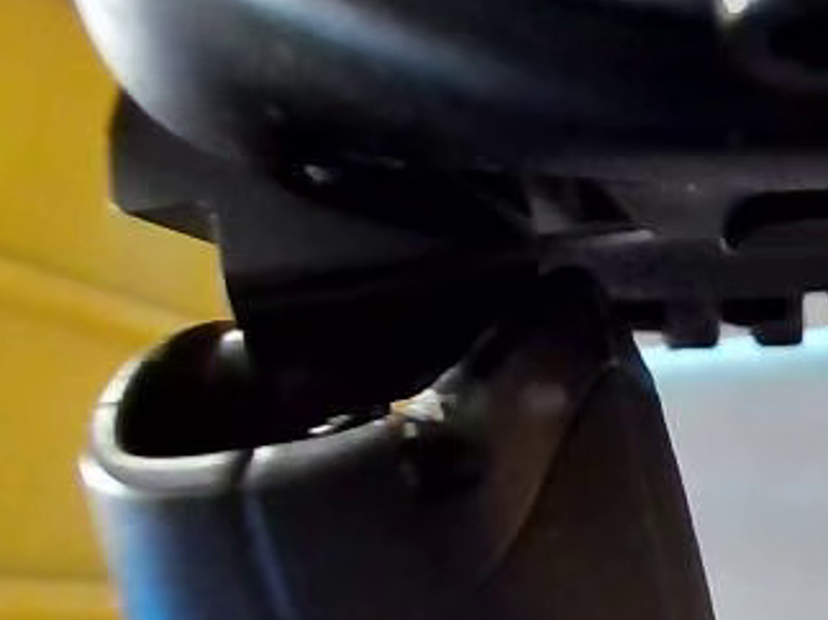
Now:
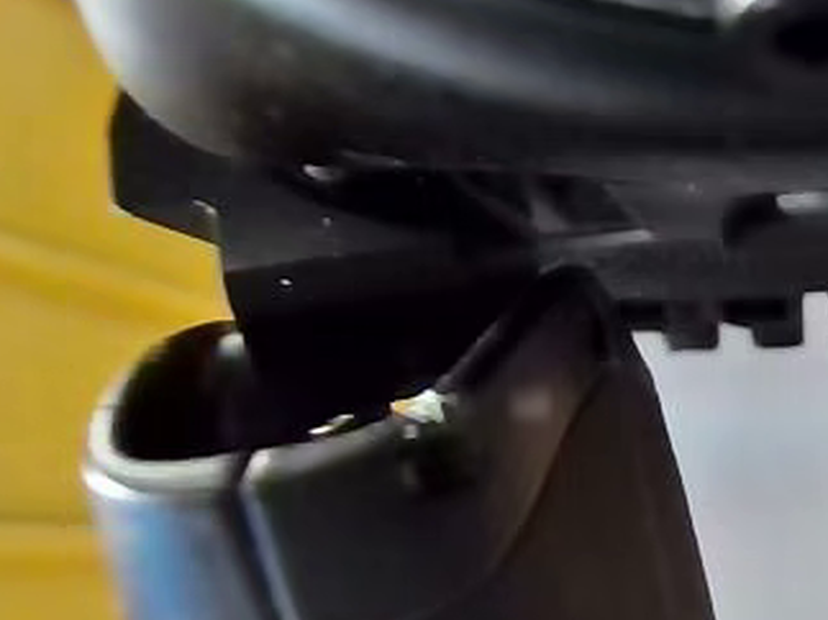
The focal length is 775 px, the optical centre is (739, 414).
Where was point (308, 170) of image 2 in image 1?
on the gripper
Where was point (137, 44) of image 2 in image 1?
on the gripper
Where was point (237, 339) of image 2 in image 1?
on the gripper
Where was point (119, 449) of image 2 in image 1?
on the gripper
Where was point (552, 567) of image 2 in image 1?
on the gripper
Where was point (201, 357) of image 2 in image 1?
on the gripper
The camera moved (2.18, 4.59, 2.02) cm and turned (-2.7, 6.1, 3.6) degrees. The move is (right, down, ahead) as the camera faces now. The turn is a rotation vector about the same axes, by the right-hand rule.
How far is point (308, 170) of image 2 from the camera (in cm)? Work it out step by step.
Match in image 1: it moves with the camera, so can't triangulate
Estimated depth ≈ 7.2 cm
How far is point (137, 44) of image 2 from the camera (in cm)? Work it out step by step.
Match in image 1: it moves with the camera, so can't triangulate
Estimated depth ≈ 6.0 cm
